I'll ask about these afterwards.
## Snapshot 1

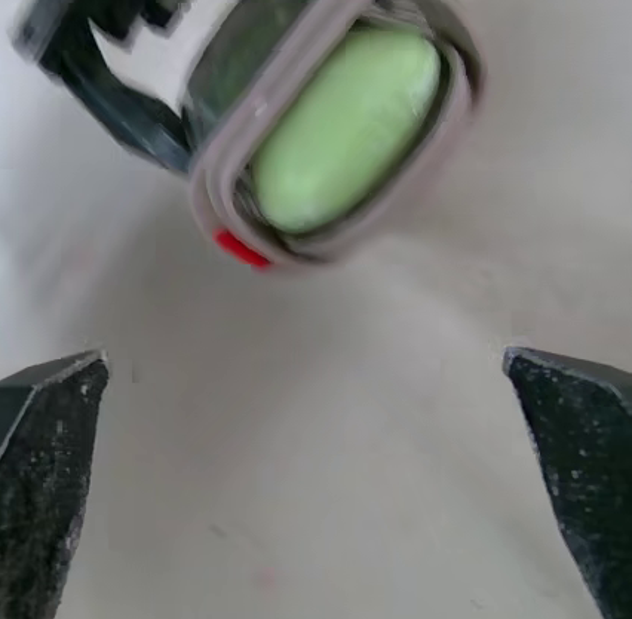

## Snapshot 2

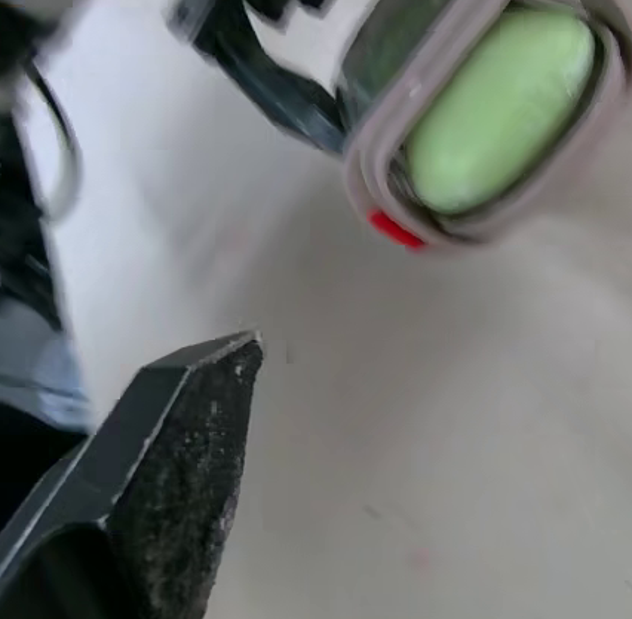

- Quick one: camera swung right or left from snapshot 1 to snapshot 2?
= left
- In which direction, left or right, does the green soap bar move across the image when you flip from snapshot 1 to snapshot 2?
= right
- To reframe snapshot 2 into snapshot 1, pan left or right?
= right
